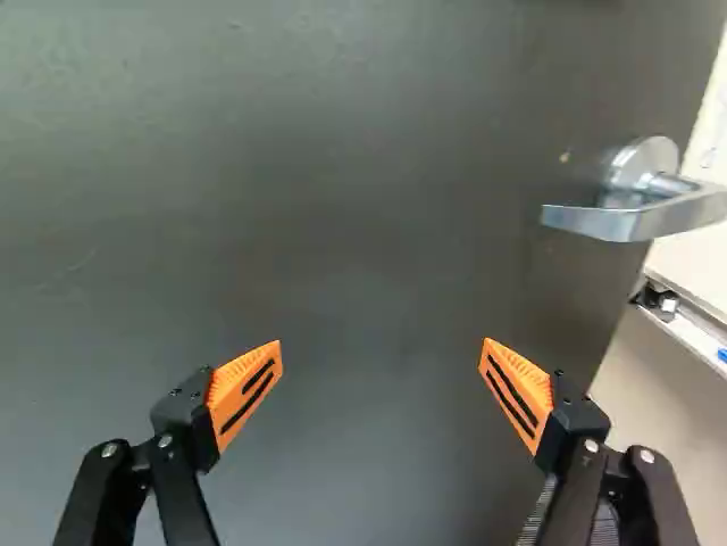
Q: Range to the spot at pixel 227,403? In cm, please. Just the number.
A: 12.8
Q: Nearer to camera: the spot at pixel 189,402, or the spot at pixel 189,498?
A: spot at pixel 189,498
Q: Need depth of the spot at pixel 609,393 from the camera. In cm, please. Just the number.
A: 92.3
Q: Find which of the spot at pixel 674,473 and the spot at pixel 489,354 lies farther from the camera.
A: spot at pixel 489,354
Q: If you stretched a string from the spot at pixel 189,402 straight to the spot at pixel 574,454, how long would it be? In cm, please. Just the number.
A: 15.4
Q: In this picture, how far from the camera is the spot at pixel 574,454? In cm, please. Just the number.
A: 10.0
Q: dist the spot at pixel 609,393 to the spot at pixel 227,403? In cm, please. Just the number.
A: 123.5
